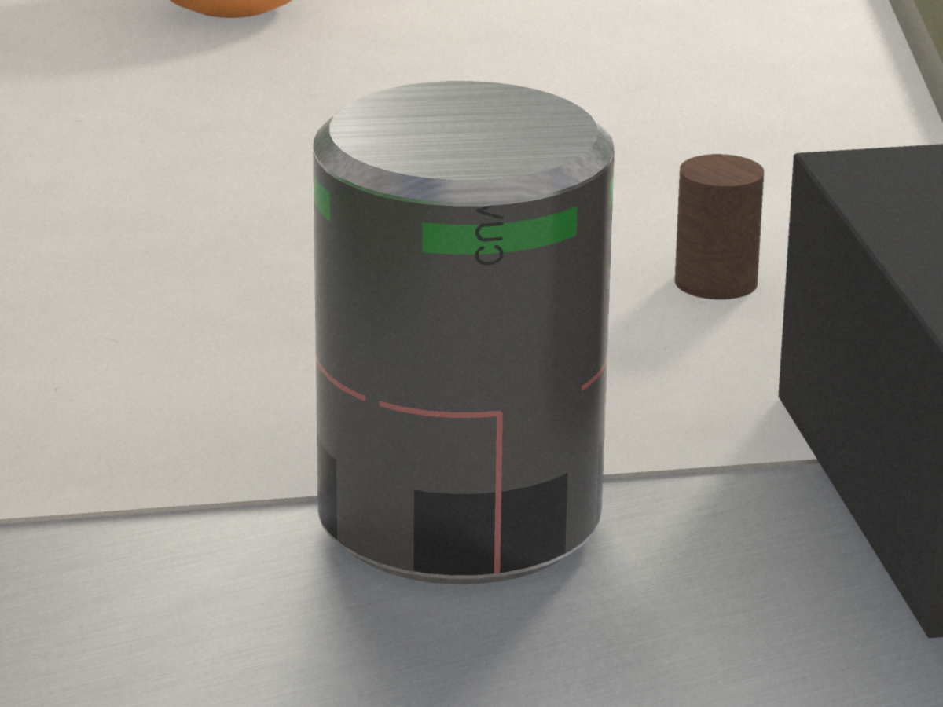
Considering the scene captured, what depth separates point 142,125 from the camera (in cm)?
102.0

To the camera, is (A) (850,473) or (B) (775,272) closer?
(A) (850,473)

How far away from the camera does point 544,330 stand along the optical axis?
0.71m

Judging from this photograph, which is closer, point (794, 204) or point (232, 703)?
point (232, 703)

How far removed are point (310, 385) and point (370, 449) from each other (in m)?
0.12

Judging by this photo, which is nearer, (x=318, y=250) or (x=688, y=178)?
(x=318, y=250)

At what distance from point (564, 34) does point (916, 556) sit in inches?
16.83

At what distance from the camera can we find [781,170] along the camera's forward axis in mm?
989

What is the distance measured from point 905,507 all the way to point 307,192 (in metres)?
0.30

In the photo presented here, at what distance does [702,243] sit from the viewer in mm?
889

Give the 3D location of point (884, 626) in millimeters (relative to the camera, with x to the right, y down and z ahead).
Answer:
(102, 67, 727)

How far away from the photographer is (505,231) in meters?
0.69

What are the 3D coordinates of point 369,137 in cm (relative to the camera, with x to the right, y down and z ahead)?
(-2.5, -5.2, 71.5)

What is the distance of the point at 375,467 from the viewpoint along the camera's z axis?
0.73m

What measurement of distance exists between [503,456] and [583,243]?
0.185 feet

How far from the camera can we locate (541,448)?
2.380ft

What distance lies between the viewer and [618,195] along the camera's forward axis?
968 millimetres

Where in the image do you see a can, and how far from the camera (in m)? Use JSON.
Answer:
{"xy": [461, 328], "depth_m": 0.705}
